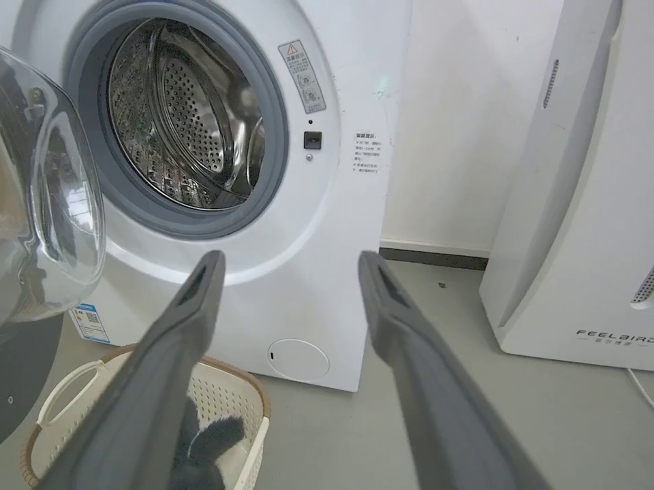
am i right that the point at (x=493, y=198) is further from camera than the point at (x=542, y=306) yes
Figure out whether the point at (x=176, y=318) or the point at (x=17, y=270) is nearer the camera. The point at (x=176, y=318) is closer to the camera.
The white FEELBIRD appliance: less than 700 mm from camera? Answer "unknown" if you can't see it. yes
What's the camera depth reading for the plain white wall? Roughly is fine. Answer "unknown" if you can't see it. Roughly 860 mm.
